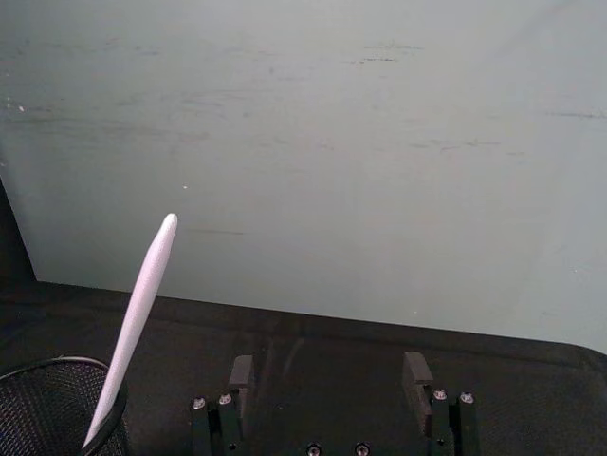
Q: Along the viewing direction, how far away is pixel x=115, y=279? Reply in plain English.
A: 862 mm, roughly.
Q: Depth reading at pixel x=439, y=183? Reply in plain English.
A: That's 646 mm.
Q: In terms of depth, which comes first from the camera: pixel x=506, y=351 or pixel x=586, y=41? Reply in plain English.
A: Looks like pixel x=506, y=351.
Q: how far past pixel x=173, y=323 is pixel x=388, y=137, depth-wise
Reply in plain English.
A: Pixel x=388, y=137 is farther by 232 mm.
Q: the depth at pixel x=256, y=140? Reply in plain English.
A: It's roughly 672 mm from the lens.
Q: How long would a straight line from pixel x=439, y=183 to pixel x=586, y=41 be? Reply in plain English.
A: That's roughly 279 mm.
